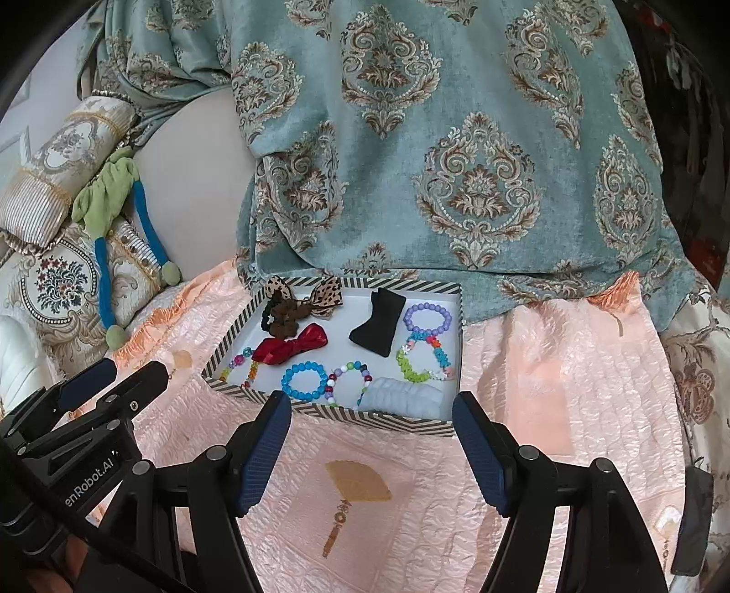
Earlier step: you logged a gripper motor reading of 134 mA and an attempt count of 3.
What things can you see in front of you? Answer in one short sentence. I can see a striped-edged tray of bows and beaded bracelets, a pink quilted cover, a teal patterned cloth and some ornate cushions.
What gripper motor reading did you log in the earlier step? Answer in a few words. 134 mA
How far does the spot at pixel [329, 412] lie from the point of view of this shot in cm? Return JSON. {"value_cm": 28.6}
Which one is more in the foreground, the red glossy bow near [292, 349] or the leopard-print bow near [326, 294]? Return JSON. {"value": "red glossy bow"}
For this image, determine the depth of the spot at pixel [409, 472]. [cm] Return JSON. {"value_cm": 24.5}
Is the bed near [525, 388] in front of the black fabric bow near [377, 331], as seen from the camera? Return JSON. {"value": true}
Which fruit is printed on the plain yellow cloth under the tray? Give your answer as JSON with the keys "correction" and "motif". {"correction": "The cloth under the tray is pink, and the motif on it is not a fruit", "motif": "a golden hand fan with a tassel"}
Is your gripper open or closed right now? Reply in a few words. It is open.
